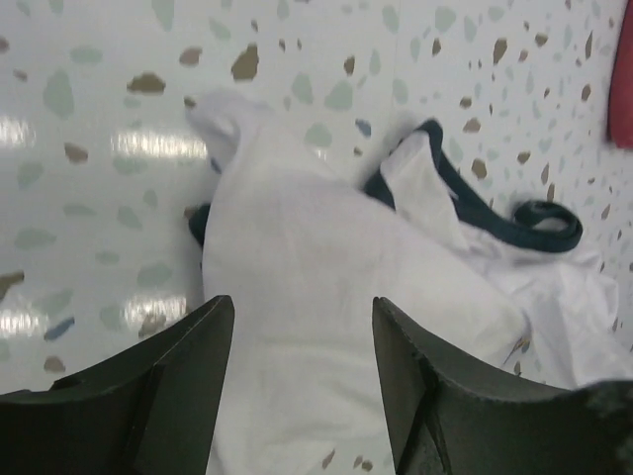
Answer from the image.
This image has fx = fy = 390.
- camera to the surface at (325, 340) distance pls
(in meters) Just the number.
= 0.253
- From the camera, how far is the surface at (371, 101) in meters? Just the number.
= 0.275
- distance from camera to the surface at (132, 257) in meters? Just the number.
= 0.216
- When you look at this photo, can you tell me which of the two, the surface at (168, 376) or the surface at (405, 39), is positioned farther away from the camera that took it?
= surface at (405, 39)
